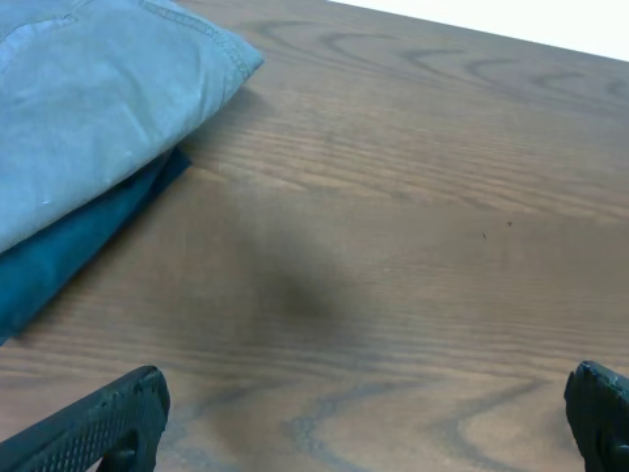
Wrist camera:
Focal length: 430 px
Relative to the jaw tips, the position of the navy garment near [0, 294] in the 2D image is higher.
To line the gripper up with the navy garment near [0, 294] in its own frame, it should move 0.206 m left and 0.060 m down.
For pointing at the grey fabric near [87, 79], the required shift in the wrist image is up.
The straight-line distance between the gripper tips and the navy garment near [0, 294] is 0.248 m.
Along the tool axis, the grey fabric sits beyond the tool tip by 0.233 m.
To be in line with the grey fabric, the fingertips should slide 0.192 m left.
